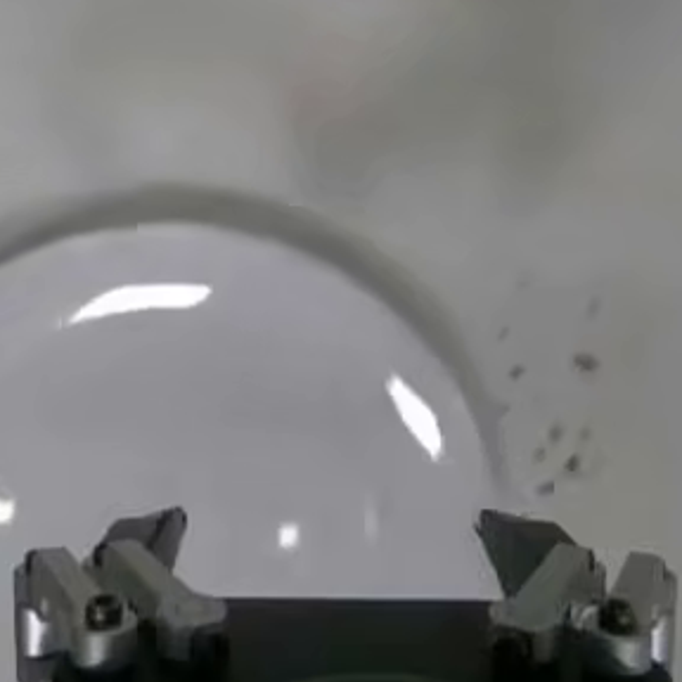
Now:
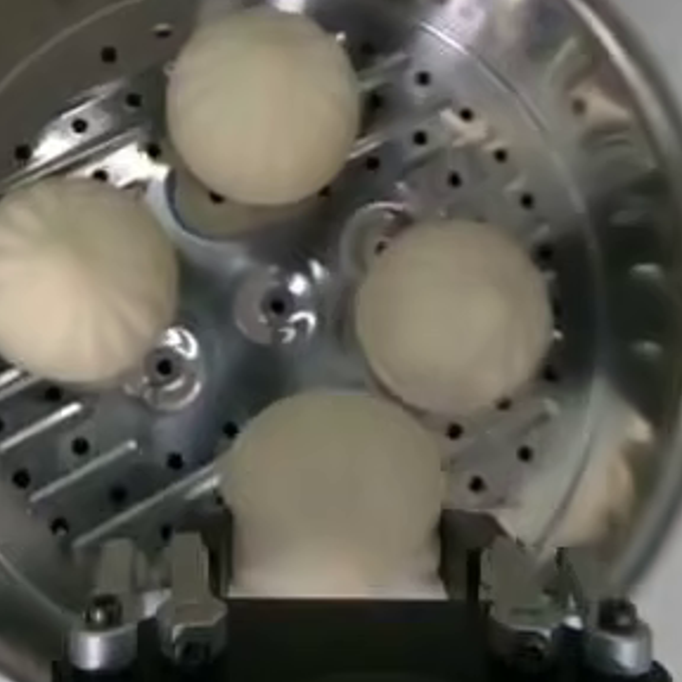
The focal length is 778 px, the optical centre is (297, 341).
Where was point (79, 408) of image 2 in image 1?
out of view
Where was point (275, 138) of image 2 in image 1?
out of view
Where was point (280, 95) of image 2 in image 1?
out of view
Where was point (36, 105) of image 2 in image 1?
out of view
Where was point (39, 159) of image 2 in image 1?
out of view
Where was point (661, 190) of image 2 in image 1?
out of view
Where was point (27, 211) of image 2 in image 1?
out of view
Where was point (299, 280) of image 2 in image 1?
out of view
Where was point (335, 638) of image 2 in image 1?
on the gripper
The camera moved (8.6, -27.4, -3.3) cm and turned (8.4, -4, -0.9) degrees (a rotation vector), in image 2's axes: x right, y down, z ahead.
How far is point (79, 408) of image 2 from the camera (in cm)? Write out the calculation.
Match in image 1: out of view, so can't triangulate
Estimated depth ≈ 30.4 cm
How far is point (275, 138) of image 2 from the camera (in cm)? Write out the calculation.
Match in image 1: out of view, so can't triangulate
Estimated depth ≈ 29.3 cm
